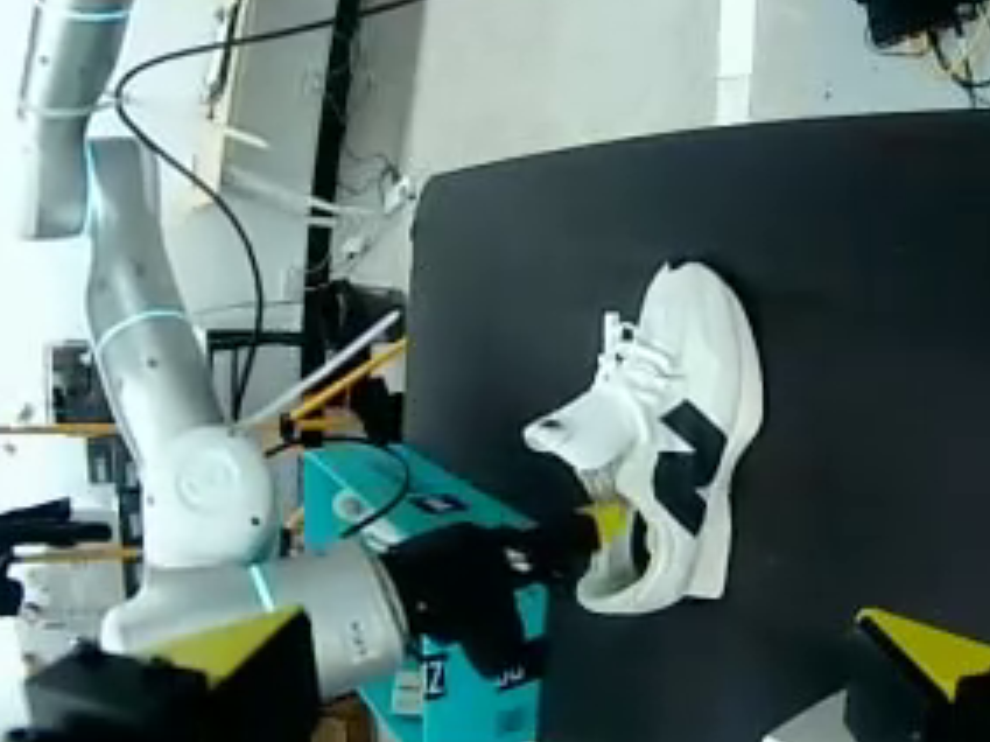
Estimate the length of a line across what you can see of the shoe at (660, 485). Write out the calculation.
Real size ≈ 23.0 cm
Opposite edges: (625, 323), (685, 596)
Size in the image = √((685 - 625)² + (596 - 323)²) = 280 px
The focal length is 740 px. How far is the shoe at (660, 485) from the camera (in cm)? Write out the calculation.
Distance from the camera = focal length × real size / size in the image = 740 × 23.0 / 280 = 60.8 cm
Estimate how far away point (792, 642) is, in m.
0.546
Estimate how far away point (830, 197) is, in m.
0.521
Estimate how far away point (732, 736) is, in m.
0.591
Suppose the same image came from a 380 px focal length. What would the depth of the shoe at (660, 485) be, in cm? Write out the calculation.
Distance from the camera = focal length × real size / size in the image = 380 × 23.0 / 280 = 31.2 cm
